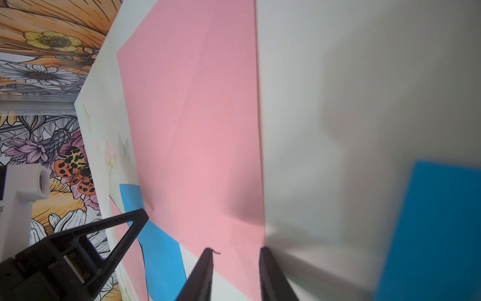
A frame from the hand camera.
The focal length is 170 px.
what sideways move puts the gripper in line with the pink sheet at 188,64, in centimetres?
3.2 cm left, more or less.
Give the horizontal offset in the image from the fingertips to the blue paper at 161,249. [centimetres]
Roughly 9.9 cm left.
I need the approach-axis distance from the fingertips to the blue paper at 161,249. [centimetres]
Around 8.1 cm forward.
would 10 cm of forward travel leave the gripper short of the pink sheet at 188,64
Return a boolean.
False
